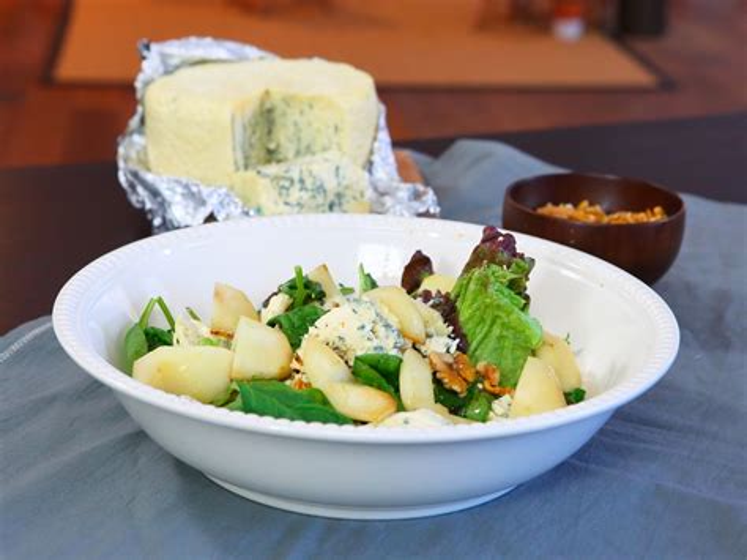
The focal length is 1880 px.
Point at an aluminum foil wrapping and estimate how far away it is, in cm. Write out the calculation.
Location: (218, 199)
Edges: (126, 130), (435, 199)
Span in the image = sqrt((435 - 126)^2 + (199 - 130)^2) = 317 px
True span ≈ 22.7 cm
Distance from the camera = focal length * true span / span in the image = 1880 * 22.7 / 317 = 134.6 cm
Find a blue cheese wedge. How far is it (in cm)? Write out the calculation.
Location: (257, 117)
Edges: (145, 128), (377, 104)
Span in the image = sqrt((377 - 145)^2 + (128 - 104)^2) = 233 px
True span ≈ 18.0 cm
Distance from the camera = focal length * true span / span in the image = 1880 * 18.0 / 233 = 145.2 cm
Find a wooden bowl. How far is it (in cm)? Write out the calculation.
Location: (601, 238)
Edges: (506, 194), (681, 240)
Span in the image = sqrt((681 - 506)^2 + (240 - 194)^2) = 181 px
True span ≈ 11.6 cm
Distance from the camera = focal length * true span / span in the image = 1880 * 11.6 / 181 = 120.5 cm
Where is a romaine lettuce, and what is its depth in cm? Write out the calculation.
Location: (497, 306)
Edges: (489, 227), (506, 385)
Span in the image = sqrt((506 - 489)^2 + (385 - 227)^2) = 159 px
True span ≈ 8.4 cm
Distance from the camera = focal length * true span / span in the image = 1880 * 8.4 / 159 = 99.3 cm
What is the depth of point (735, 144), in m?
1.542
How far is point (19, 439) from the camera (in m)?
1.014
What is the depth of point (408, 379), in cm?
93.8
